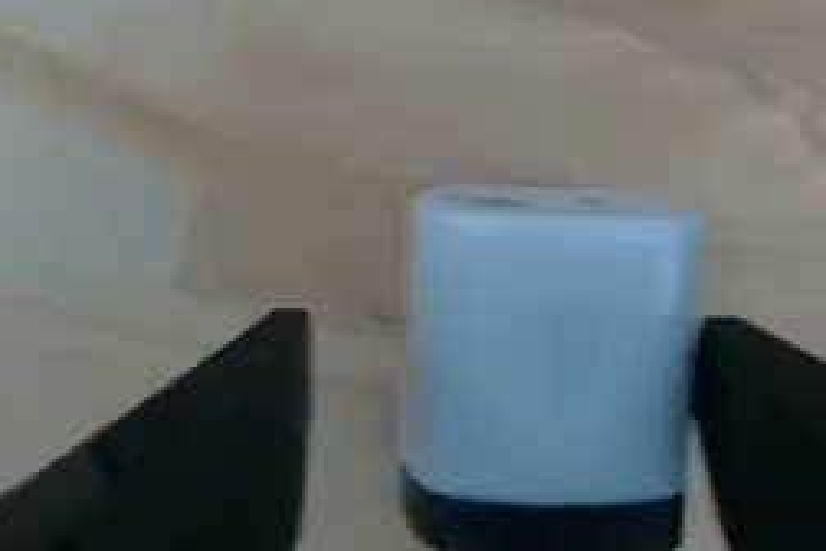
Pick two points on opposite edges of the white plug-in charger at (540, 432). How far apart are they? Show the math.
Real span ≈ 2.8 cm
Edges: (404, 424), (686, 441)
Span in pixels = √((686 - 404)² + (441 - 424)²) = 283 px
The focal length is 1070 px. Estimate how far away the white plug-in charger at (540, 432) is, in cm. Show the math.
Depth = focal length · real span / span in pixels = 1070 · 2.8 / 283 = 10.6 cm
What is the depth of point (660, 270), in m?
0.105
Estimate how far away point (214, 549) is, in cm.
7.2
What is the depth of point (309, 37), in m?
0.125
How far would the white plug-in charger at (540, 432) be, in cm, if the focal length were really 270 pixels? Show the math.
Depth = focal length · real span / span in pixels = 270 · 2.8 / 283 = 2.7 cm
